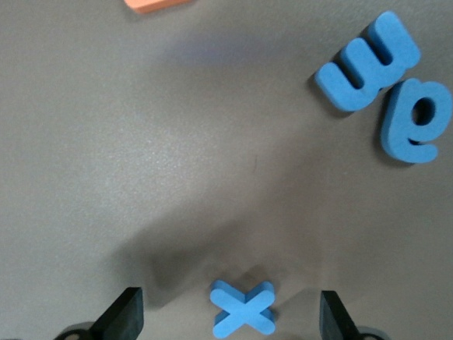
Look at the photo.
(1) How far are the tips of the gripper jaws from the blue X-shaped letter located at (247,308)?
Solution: 1.9 cm
